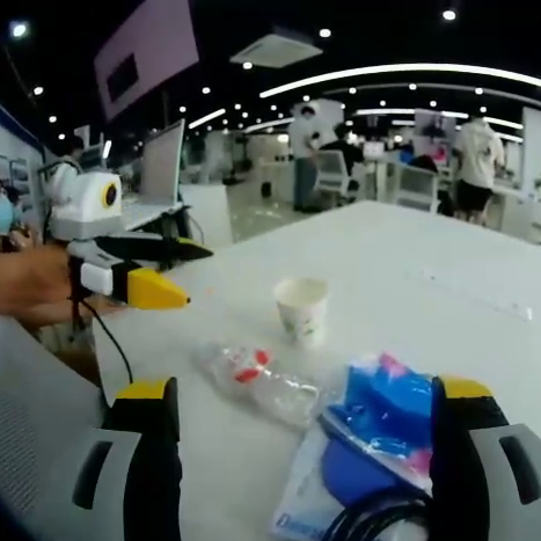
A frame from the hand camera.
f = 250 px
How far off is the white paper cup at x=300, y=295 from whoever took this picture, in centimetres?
About 33.0 centimetres

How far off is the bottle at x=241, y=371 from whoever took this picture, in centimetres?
About 23.6 centimetres

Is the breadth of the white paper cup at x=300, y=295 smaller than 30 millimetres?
No

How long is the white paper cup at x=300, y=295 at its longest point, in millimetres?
About 92 millimetres

